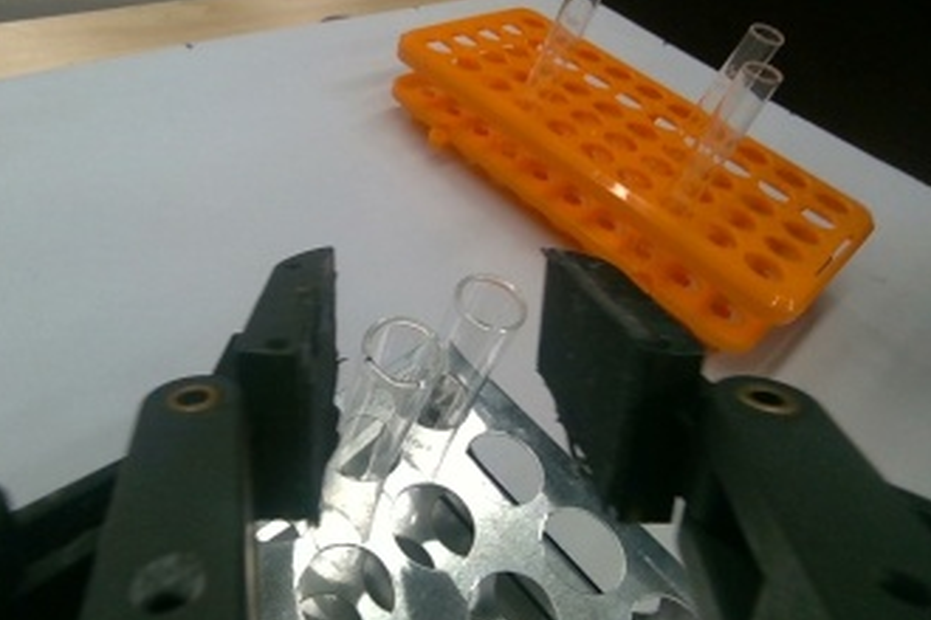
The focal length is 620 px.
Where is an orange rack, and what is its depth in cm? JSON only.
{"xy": [732, 257], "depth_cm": 25.9}
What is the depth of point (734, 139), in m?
0.244
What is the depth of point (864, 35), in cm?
88.1
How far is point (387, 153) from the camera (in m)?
0.350
